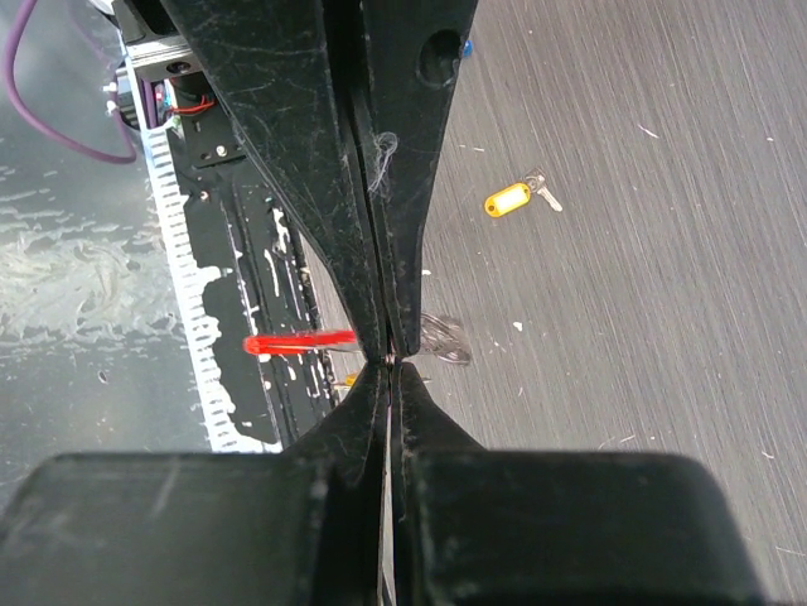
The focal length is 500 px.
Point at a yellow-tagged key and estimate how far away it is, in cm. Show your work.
Pixel: (511, 198)
Opposite edges: (485, 211), (528, 189)
Size in pixels = √((528 − 485)² + (211 − 189)²) = 48 px
True size ≈ 4.8 cm
Depth = focal length × true size ÷ size in pixels = 500 × 4.8 ÷ 48 = 50.0 cm
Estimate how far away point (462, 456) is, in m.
0.035
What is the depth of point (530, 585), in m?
0.030
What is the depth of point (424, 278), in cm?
50.2
